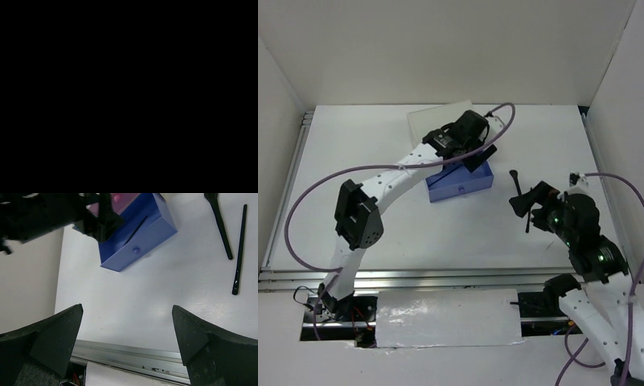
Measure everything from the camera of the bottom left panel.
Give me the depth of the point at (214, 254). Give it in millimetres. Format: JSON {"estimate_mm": 327}
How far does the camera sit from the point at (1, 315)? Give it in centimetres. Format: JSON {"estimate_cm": 70.3}
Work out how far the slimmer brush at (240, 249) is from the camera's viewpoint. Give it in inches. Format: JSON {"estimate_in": 11.5}
